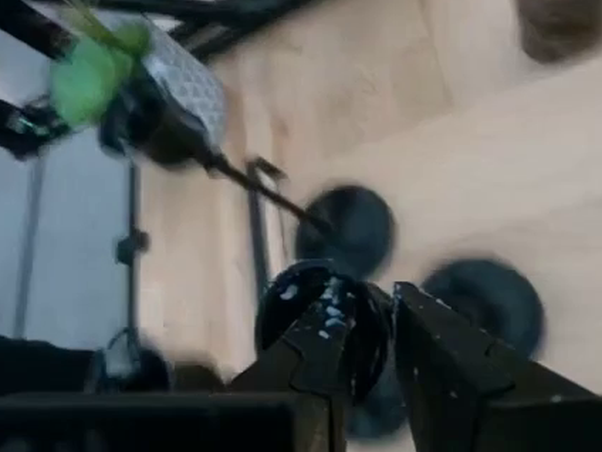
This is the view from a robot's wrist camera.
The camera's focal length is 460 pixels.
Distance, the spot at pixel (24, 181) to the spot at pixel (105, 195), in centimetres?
Around 56.8 cm, point to point.
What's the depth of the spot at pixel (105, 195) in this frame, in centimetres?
Its depth is about 178.4 cm.
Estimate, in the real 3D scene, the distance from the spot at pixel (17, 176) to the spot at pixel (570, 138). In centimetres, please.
approx 235.8 cm
